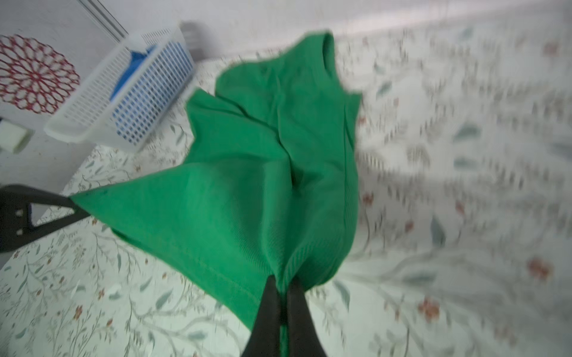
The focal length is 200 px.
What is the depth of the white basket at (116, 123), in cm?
42.7
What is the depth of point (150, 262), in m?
0.310
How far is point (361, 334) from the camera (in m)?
0.184
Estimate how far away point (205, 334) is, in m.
0.233
